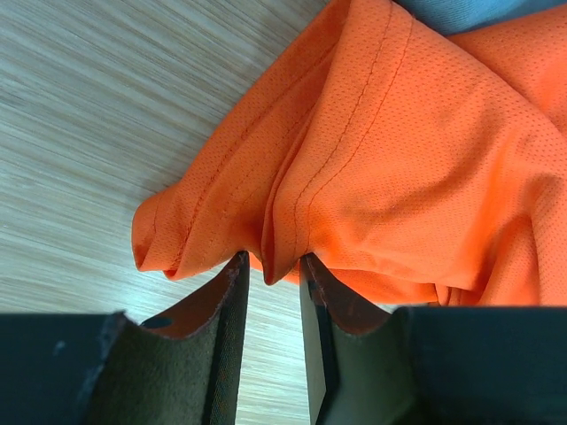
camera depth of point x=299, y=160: 0.125 m
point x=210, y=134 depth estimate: 0.135 m
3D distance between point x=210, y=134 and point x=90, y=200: 0.060 m
